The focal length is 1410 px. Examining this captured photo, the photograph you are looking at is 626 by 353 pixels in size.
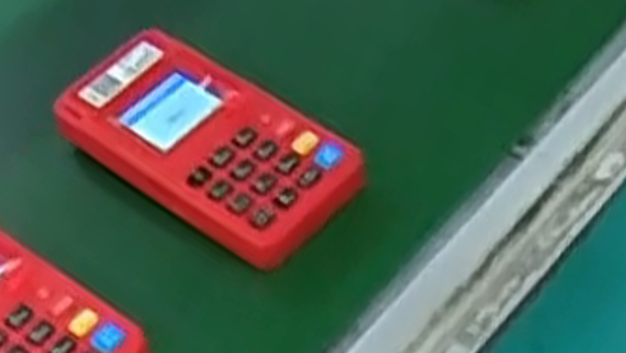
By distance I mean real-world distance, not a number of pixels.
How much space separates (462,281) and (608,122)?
0.311 ft

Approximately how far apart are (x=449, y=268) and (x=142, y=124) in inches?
5.35

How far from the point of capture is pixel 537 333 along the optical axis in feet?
1.627

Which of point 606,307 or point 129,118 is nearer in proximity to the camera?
point 606,307

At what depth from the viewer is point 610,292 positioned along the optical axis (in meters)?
0.505

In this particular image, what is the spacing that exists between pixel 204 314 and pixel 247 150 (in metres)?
0.071

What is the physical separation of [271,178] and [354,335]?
0.070 metres

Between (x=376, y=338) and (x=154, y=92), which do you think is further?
(x=154, y=92)

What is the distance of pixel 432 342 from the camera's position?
0.500m

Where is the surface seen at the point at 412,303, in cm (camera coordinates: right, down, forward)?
(3.6, 4.6, 51.6)

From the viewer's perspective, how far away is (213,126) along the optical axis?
55.9cm

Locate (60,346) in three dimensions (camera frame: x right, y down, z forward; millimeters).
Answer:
(-89, 60, 493)

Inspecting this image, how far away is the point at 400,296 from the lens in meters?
0.520

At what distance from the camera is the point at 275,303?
520 millimetres

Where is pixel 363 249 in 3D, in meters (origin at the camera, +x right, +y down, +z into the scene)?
(0.019, 0.028, 0.541)

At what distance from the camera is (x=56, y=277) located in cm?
50.8

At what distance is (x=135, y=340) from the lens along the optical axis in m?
0.498

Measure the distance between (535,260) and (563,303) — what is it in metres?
0.025

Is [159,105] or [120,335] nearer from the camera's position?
[120,335]

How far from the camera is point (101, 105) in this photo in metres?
0.574

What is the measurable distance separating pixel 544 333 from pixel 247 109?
5.86 inches
